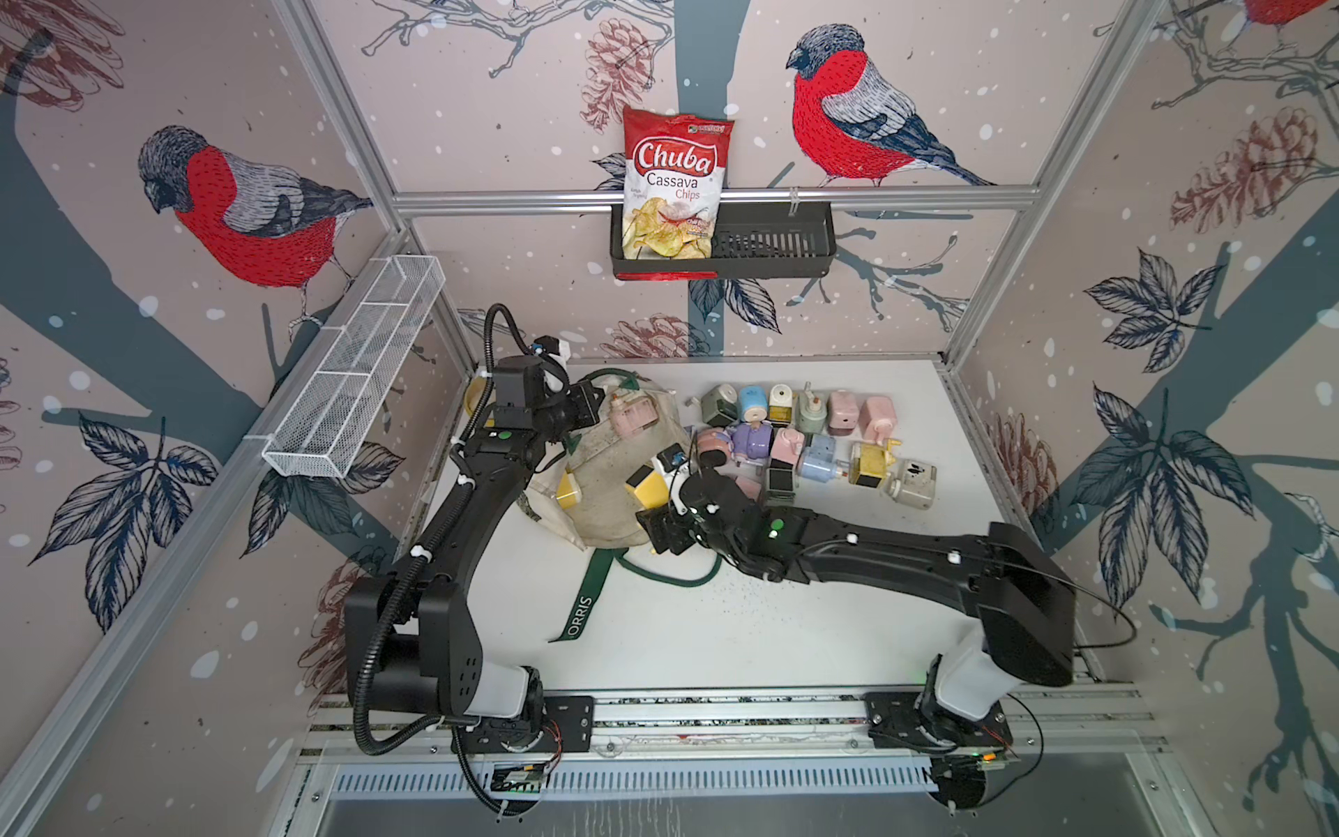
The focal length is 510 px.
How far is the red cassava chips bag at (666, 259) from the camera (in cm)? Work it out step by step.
Opposite edges: (623, 259), (710, 259)
True size ≈ 15.8 cm
Size in the image = 710 - 623 = 87 px
Depth = focal length × true size / size in the image = 510 × 15.8 / 87 = 92.6 cm
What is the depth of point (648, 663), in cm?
80.7
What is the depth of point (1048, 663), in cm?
43.8
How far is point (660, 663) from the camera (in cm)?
80.7
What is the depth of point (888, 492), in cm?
98.6
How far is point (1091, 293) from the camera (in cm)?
83.3
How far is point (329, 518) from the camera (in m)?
0.80
